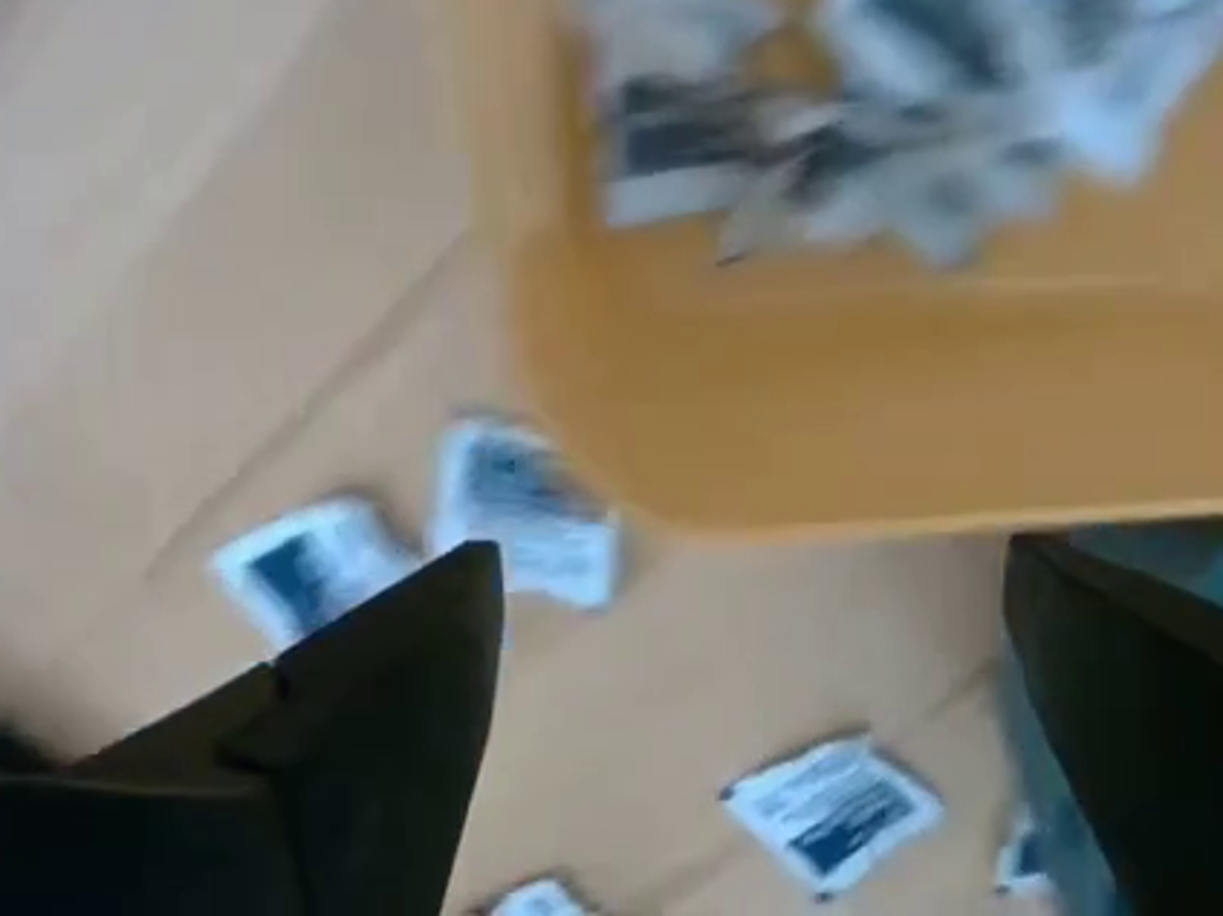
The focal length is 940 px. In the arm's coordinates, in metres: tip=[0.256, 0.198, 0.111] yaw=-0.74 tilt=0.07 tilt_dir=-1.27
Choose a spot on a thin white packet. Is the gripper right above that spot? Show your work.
Thin white packet: pixel (316, 559)
Going straight down, the gripper lands at: (679, 311)
Error right in the image ≈ -0.092 m
Error up in the image ≈ -0.064 m
Image right, in the arm's axes = (cos(yaw), sin(yaw)) = (cos(-0.74), sin(-0.74)) = (0.738, -0.674)
Image up, in the arm's axes = (-sin(yaw), cos(yaw)) = (0.674, 0.738)
Move = error right × image right + error up × image up = -0.092 × (0.738, -0.674) + (-0.064) × (0.674, 0.738) = (-0.111, 0.015) m
Target = tip + move = (0.256, 0.198) + (-0.111, 0.015) = (0.145, 0.213) m
Length of the move = √((-0.111)² + 0.015²) = 0.112 m
Lined up (within 0.02 m)? 0.112 ≥ 0.02, so no
